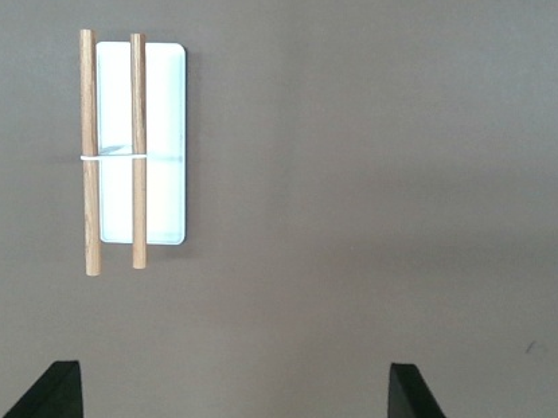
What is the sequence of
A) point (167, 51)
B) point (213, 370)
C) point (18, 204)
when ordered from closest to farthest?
point (167, 51)
point (18, 204)
point (213, 370)

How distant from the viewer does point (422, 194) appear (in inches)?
25.15

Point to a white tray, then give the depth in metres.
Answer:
[163,139], 0.617 metres

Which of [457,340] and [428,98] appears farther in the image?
[457,340]

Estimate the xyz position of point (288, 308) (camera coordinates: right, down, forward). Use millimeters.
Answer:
(12, 126, 665)

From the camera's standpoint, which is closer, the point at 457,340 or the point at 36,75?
the point at 36,75

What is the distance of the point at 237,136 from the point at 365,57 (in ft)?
0.58

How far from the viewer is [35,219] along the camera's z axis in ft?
2.11

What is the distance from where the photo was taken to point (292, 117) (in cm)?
62.1

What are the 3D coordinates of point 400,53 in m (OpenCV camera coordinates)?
(0.141, -0.183, 0.608)

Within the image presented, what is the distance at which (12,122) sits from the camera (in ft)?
2.04

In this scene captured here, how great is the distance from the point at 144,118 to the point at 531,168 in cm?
45.8

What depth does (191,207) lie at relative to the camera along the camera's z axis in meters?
0.64

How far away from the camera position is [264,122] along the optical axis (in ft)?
2.04

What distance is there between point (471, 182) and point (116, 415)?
549mm

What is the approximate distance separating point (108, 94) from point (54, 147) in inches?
3.75

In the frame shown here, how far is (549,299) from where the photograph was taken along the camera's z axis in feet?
2.18

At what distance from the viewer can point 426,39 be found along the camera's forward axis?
1.986 ft
